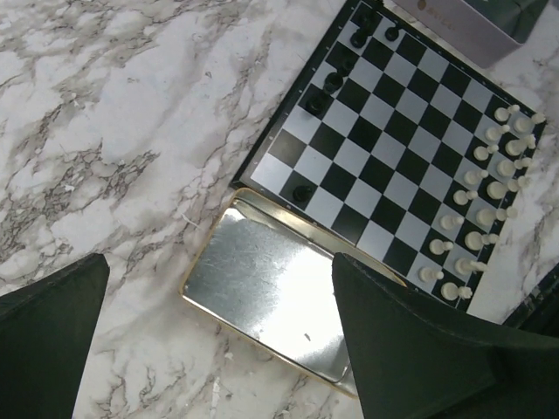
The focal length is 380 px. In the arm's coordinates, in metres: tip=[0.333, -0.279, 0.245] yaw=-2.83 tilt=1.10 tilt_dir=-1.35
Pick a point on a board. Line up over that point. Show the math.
Board: pixel (376, 150)
Spot straight below the gripper: (187, 282)
Gap right in the image ≈ 0.198 m
Gap up in the image ≈ 0.139 m
Image right, in the arm's axes = (cos(yaw), sin(yaw)) = (cos(-2.83), sin(-2.83)) = (-0.952, -0.307)
Image up, in the arm's axes = (-sin(yaw), cos(yaw)) = (0.307, -0.952)
Move = gap right * image right + gap up * image up = 0.198 * (-0.952, -0.307) + 0.139 * (0.307, -0.952) = (-0.146, -0.193) m
Target = tip + move = (0.333, -0.279) + (-0.146, -0.193) = (0.187, -0.472) m
Length of the move = sqrt((-0.146)^2 + (-0.193)^2) = 0.242 m
Lined up to begin with (within 0.02 m)? 0.242 >= 0.02, so no
